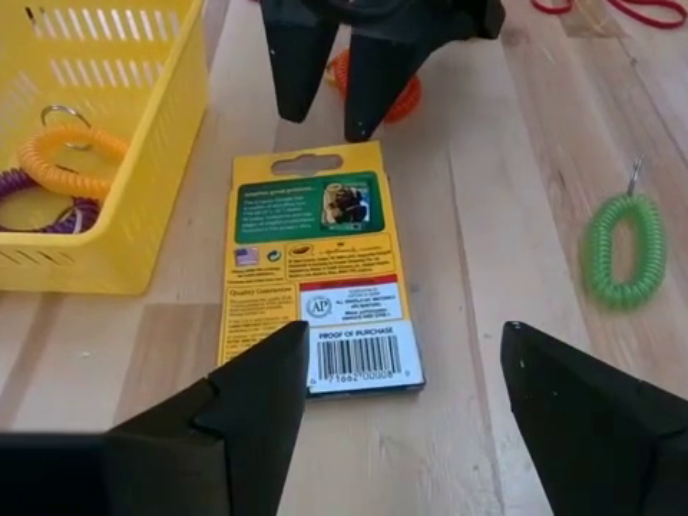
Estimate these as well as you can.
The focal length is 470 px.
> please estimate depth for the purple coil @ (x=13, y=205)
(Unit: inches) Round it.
Close to 9 in.
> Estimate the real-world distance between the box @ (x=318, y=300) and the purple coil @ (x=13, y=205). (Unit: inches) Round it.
It's about 6 in.
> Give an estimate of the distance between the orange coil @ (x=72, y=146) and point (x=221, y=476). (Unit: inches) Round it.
I'd say 9 in.
